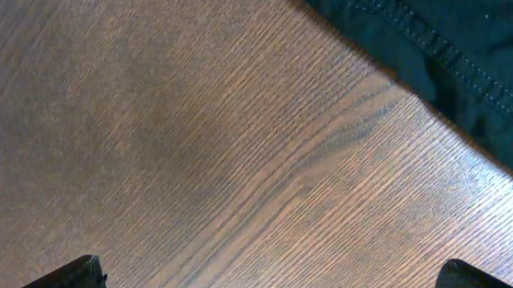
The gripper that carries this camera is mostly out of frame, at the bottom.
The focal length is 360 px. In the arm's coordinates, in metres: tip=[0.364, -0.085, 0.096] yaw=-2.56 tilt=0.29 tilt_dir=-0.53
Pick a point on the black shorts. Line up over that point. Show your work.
Black shorts: pixel (492, 37)
Going straight down, the gripper lands at: (295, 175)
Error right in the picture ≈ 0.096 m
Error up in the picture ≈ 0.075 m
Picture right, in the arm's axes = (cos(yaw), sin(yaw)) = (cos(-2.56), sin(-2.56)) = (-0.836, -0.549)
Picture up, in the arm's axes = (-sin(yaw), cos(yaw)) = (0.549, -0.836)
Move = error right × picture right + error up × picture up = 0.096 × (-0.836, -0.549) + 0.075 × (0.549, -0.836) = (-0.039, -0.115) m
Target = tip + move = (0.364, -0.085) + (-0.039, -0.115) = (0.325, -0.200) m
Distance to move = √((-0.039)² + (-0.115)²) = 0.121 m
Lined up already (within 0.02 m)? 0.121 ≥ 0.02, so no
